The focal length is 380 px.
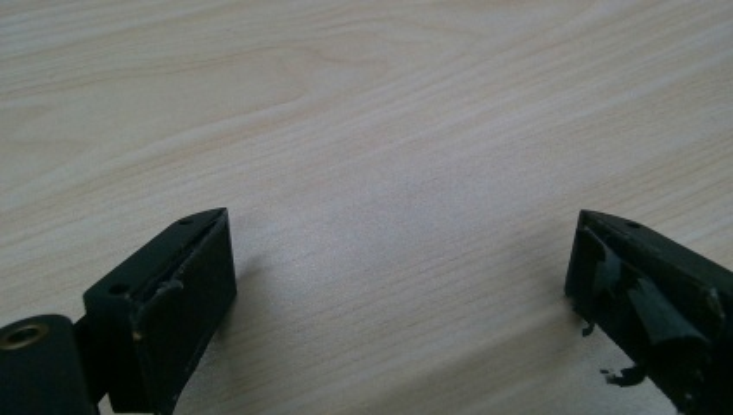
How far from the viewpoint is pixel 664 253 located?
0.212 ft

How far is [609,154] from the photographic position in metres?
0.119

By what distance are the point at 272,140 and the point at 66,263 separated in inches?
2.71

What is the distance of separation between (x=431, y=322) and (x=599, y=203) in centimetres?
6.3

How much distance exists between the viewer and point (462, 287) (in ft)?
0.334

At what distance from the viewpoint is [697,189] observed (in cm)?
11.3

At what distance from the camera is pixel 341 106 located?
0.426ft

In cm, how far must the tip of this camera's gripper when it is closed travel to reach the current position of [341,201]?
2.0

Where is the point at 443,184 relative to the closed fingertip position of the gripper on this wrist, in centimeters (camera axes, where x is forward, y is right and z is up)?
(0.2, 1.4, 1.5)

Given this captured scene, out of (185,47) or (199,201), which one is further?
(185,47)

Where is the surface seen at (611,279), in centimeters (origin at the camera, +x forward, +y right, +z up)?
(7.4, 4.8, -1.4)

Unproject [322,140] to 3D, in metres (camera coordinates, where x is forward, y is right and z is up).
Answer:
(0.124, -0.015, 0.022)

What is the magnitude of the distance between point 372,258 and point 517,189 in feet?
0.163

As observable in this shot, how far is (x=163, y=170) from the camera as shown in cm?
11.9

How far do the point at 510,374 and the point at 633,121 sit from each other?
0.094 m

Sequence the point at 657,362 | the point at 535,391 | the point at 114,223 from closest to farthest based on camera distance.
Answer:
the point at 657,362 → the point at 535,391 → the point at 114,223

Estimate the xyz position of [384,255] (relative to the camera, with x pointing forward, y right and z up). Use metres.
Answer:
(0.106, 0.005, -0.013)

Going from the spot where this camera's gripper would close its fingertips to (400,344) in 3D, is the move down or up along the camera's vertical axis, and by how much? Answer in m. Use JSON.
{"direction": "down", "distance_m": 0.027}

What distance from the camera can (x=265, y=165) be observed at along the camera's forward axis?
12.0 cm

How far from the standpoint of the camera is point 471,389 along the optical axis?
3.57 inches

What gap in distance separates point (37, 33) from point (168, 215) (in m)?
0.106

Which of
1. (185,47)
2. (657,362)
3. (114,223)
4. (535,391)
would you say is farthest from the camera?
(185,47)

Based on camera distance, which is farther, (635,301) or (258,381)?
(258,381)

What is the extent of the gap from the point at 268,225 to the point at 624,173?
110mm

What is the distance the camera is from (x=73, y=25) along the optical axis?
5.88 inches

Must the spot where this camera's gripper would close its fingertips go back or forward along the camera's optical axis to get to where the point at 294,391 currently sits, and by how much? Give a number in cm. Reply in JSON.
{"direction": "back", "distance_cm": 2.3}

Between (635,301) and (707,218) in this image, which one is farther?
(707,218)
